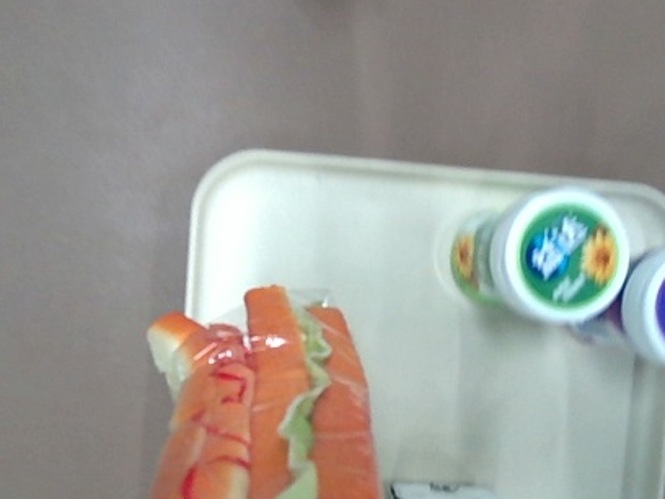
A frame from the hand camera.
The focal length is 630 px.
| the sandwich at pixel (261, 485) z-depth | 11.2 centimeters |
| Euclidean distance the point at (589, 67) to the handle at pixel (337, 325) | handle not found |
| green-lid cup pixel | (546, 253) |
